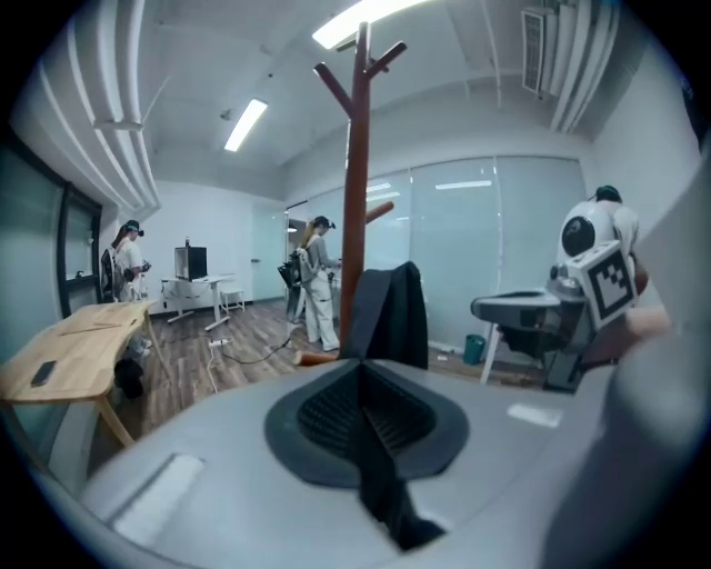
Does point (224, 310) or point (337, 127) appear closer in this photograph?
point (337, 127)

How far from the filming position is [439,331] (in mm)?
2092

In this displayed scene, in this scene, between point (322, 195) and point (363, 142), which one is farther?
point (322, 195)

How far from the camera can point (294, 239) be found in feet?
13.522

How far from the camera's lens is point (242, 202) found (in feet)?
10.514

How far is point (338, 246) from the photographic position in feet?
9.925

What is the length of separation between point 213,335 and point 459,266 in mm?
3630

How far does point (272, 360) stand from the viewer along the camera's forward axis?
1757mm

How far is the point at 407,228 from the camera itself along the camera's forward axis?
226.1 centimetres

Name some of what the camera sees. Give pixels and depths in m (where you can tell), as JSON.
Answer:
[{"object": "coat rack", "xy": [353, 201], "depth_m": 0.221}, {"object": "clothing", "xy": [389, 317]}]

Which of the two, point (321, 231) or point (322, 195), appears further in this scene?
point (322, 195)

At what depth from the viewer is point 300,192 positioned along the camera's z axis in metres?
3.620

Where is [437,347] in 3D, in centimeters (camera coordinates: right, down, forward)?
(109.5, 89.4, 208.3)

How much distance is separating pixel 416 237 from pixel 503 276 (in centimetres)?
122.0

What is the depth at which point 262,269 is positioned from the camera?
381.6cm

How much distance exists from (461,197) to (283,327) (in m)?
3.320

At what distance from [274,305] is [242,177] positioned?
3.174 m

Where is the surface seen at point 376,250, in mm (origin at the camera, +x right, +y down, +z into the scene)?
(296, -494, 2581)
